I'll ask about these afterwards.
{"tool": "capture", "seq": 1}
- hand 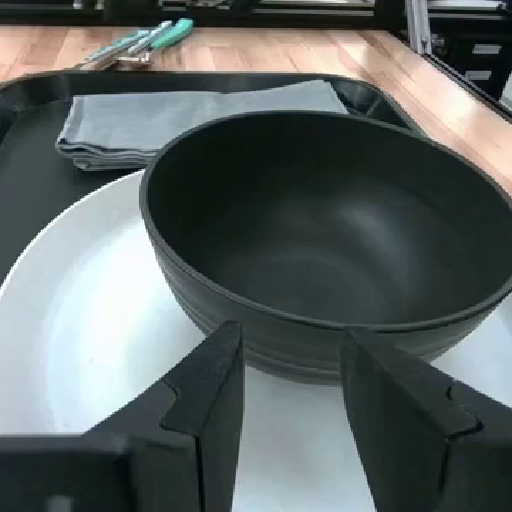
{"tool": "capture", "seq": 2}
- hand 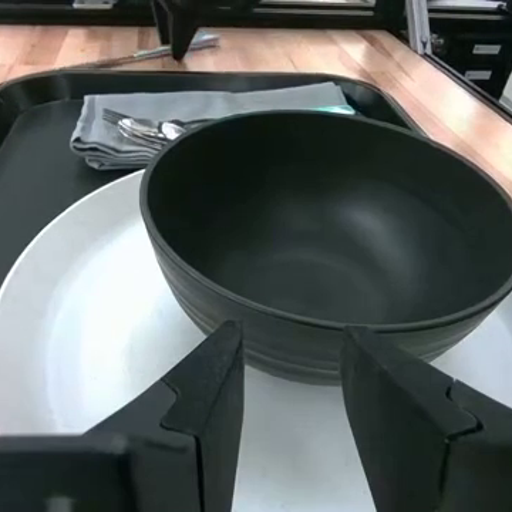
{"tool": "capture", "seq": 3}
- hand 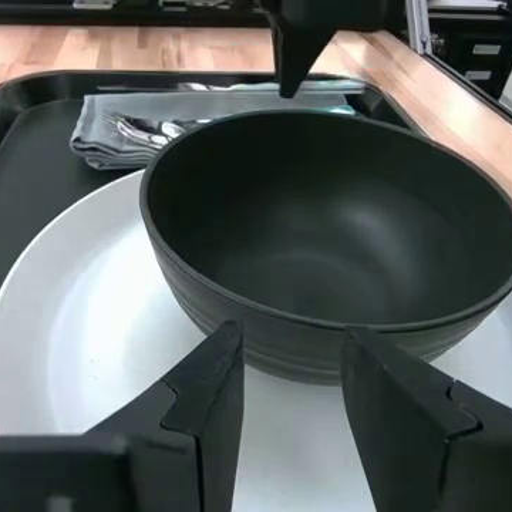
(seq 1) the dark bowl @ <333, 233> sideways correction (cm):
right by 3.3
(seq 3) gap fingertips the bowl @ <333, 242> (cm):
14.3
